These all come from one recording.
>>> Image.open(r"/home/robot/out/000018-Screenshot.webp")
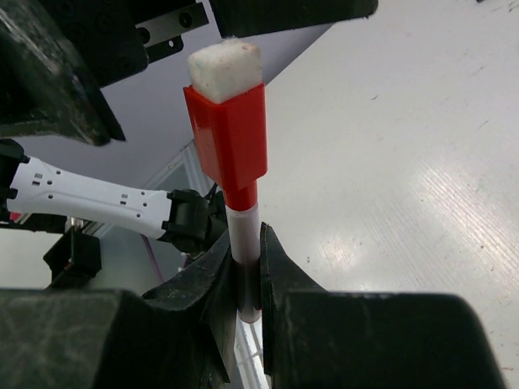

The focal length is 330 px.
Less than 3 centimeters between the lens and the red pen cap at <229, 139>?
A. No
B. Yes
A

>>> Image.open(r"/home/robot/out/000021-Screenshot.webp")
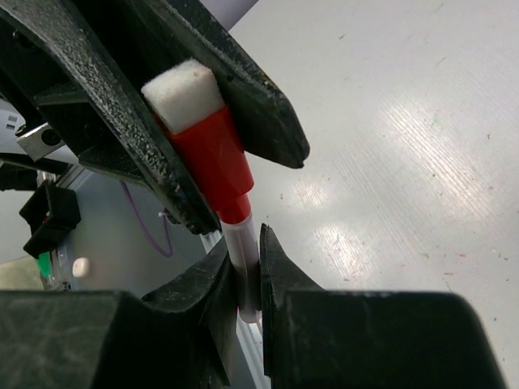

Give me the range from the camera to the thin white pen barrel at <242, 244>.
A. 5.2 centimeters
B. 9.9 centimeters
B

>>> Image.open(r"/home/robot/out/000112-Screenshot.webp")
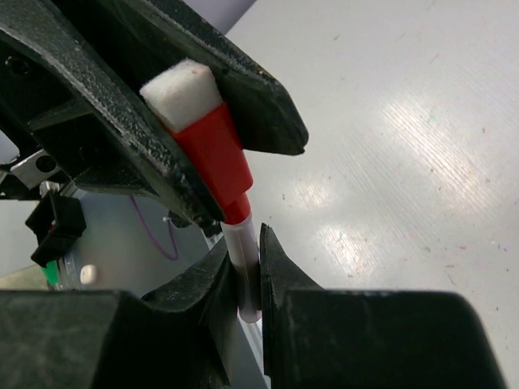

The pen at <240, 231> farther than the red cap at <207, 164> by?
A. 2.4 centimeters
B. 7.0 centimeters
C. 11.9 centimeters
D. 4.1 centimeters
A

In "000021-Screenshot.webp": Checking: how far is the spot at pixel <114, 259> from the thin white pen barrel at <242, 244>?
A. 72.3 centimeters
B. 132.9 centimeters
A

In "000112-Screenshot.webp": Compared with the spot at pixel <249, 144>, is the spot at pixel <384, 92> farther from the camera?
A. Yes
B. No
A

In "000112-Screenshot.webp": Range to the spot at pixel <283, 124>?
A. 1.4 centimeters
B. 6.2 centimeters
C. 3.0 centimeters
B

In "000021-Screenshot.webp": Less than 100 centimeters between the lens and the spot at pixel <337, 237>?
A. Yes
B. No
A

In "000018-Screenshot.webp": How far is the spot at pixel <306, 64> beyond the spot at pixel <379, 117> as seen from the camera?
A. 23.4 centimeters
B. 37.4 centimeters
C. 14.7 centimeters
C

